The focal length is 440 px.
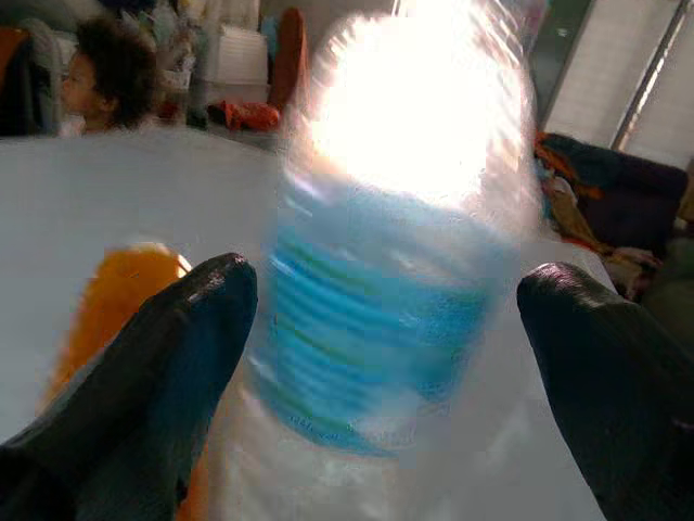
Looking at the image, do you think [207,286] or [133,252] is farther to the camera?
[133,252]

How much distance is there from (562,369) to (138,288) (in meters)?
0.199

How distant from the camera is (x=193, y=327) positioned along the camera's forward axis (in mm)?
65

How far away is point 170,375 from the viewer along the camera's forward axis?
5.8 centimetres

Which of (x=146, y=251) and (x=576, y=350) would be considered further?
(x=146, y=251)

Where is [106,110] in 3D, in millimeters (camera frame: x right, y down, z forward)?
(-483, -293, 874)

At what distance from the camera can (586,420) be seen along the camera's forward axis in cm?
7.4

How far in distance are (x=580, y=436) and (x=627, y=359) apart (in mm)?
19

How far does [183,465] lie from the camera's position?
64mm

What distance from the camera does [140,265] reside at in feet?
0.752

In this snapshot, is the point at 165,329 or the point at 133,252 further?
the point at 133,252

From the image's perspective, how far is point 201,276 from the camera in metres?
0.076

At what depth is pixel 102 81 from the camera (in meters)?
0.859

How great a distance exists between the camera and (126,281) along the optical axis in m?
0.220

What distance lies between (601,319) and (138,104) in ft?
3.279

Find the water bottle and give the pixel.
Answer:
(400, 216)

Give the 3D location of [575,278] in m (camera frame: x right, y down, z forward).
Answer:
(0.044, 0.004, 0.085)

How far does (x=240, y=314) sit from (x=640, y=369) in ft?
0.224
